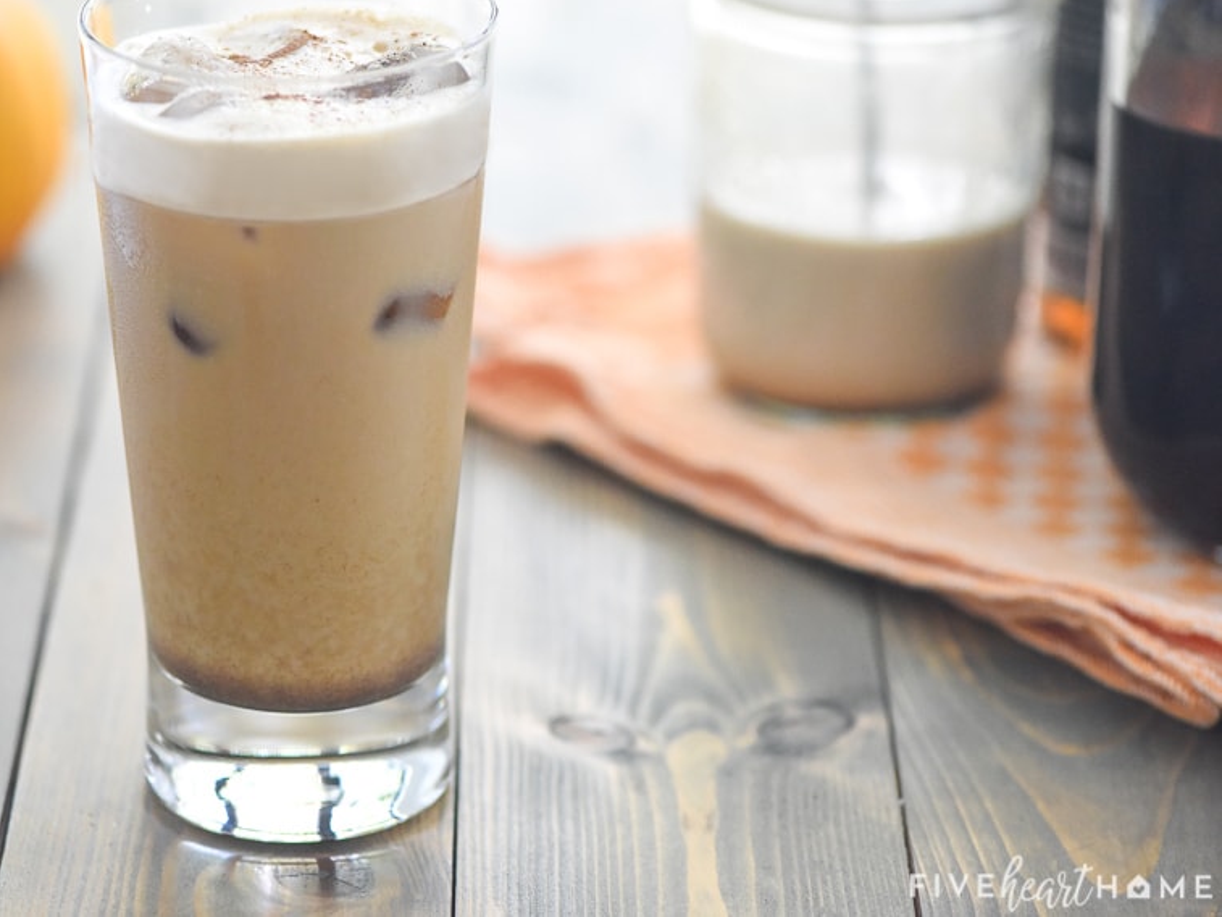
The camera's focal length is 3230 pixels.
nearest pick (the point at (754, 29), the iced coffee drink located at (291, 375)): iced coffee drink located at (291, 375)
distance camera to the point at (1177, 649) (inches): 25.4
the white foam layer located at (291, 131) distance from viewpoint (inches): 21.8
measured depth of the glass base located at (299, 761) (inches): 23.7
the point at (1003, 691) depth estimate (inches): 25.9
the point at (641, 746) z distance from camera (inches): 25.3
